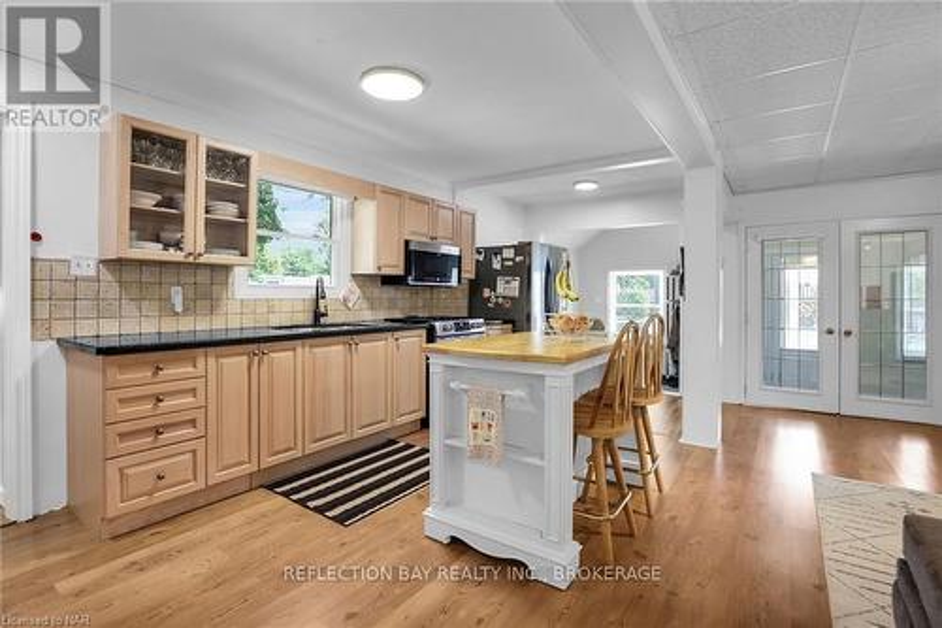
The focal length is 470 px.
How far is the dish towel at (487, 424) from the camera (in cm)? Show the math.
Edges: (485, 387), (485, 460)
Real span ≈ 33.1 cm
Span in the image = 460 − 387 = 73 px
Distance from the camera = focal length × real span ÷ span in the image = 470 × 33.1 ÷ 73 = 213.1 cm
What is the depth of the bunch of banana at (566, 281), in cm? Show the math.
Edges: (565, 262), (575, 302)
Real span ≈ 26.6 cm
Span in the image = √((575 − 565)² + (302 − 262)²) = 41 px
Distance from the camera = focal length × real span ÷ span in the image = 470 × 26.6 ÷ 41 = 304.9 cm
